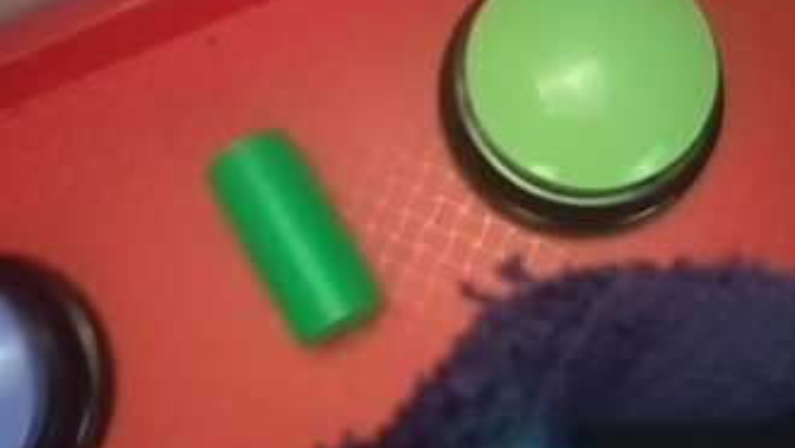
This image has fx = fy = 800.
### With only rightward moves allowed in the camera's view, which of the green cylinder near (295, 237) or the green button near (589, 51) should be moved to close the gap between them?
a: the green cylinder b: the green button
a

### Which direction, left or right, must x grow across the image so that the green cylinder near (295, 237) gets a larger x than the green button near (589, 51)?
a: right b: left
b

